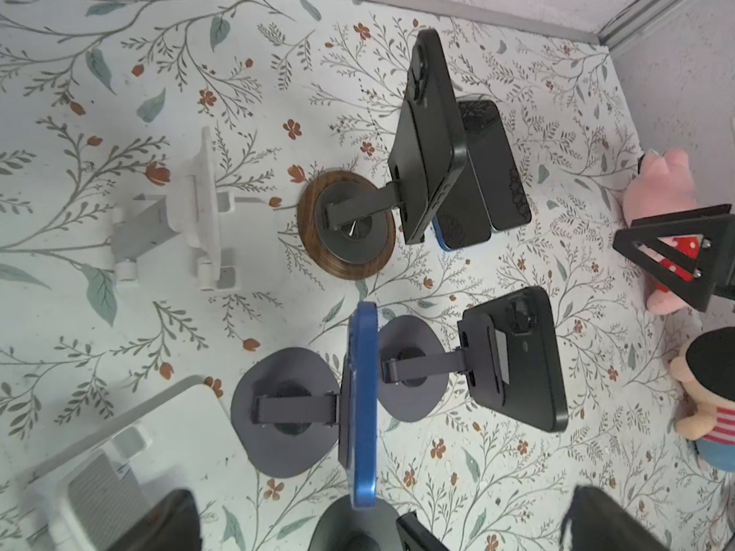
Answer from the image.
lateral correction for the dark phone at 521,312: right
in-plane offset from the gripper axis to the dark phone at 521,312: right 7 centimetres and down 3 centimetres
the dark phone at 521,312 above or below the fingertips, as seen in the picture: above
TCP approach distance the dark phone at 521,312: 13 centimetres
